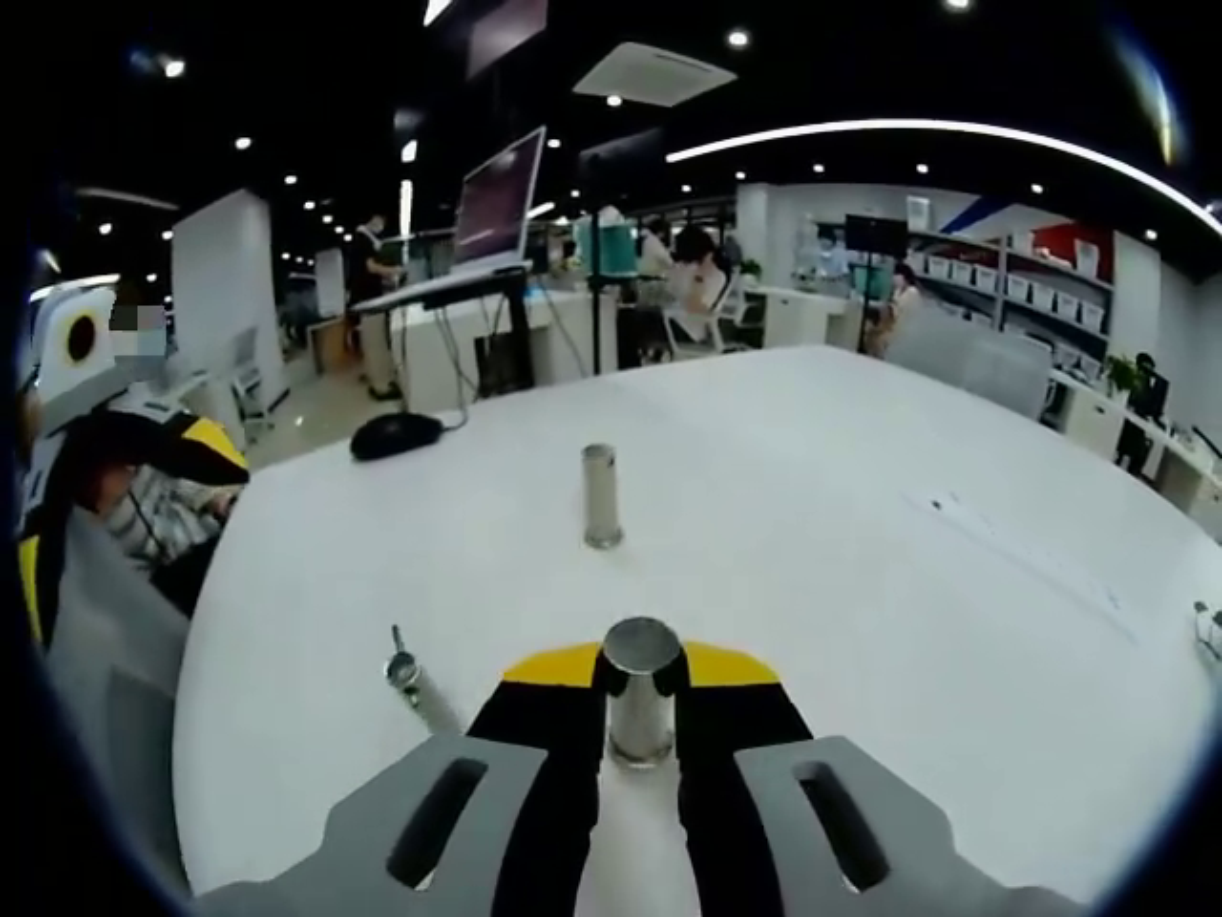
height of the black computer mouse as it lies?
Approx. 3.2 cm
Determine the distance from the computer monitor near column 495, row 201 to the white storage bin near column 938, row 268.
Approx. 485.8 cm
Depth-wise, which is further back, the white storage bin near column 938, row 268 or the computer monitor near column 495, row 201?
The white storage bin
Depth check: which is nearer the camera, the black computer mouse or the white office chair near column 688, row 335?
The black computer mouse
